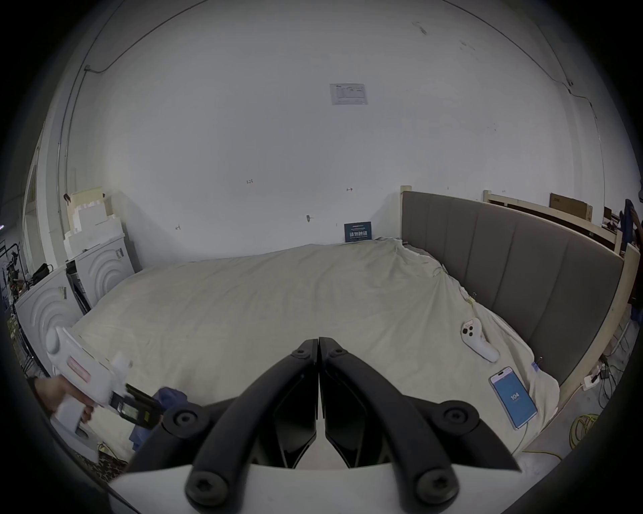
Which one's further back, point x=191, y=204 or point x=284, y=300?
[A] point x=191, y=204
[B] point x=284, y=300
A
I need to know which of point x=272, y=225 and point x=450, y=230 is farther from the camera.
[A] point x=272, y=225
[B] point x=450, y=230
A
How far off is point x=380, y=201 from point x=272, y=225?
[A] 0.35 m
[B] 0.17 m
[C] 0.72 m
C
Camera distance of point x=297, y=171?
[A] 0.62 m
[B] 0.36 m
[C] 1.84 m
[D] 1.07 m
D
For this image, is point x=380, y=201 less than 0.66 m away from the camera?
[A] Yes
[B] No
B
